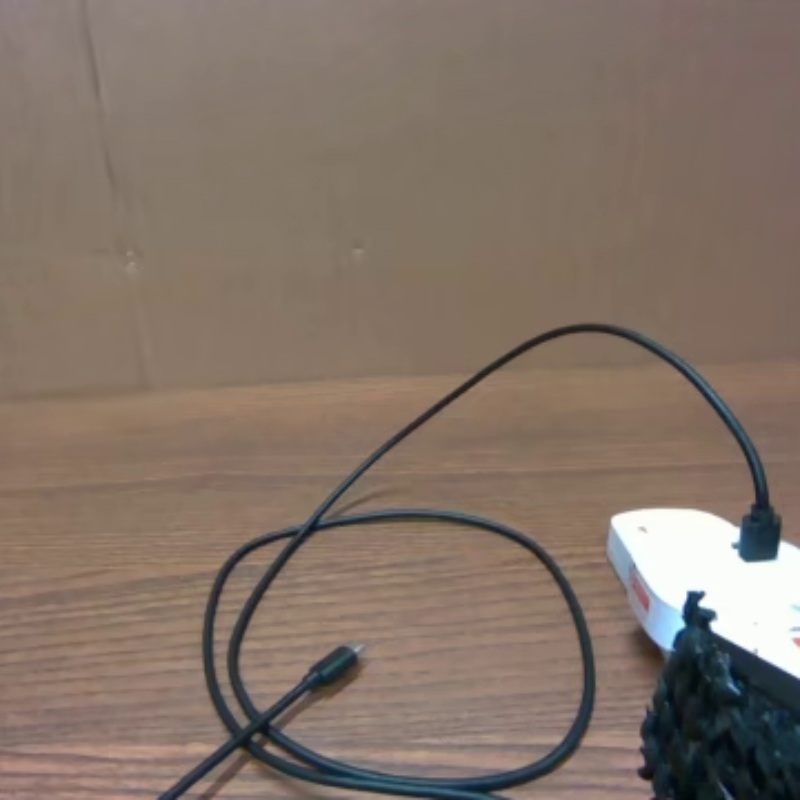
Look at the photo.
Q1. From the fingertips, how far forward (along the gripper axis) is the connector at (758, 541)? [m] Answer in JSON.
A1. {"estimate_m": 0.165}

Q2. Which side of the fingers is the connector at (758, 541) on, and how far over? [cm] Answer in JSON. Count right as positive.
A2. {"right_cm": 17.5}

